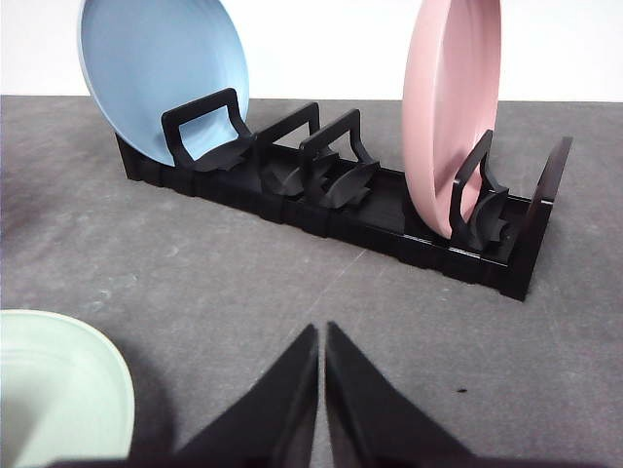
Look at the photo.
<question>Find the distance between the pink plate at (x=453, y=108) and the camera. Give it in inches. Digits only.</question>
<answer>14.6</answer>
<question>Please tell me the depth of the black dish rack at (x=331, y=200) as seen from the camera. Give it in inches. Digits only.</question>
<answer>15.0</answer>
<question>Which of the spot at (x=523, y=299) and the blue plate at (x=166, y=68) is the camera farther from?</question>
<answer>blue plate at (x=166, y=68)</answer>
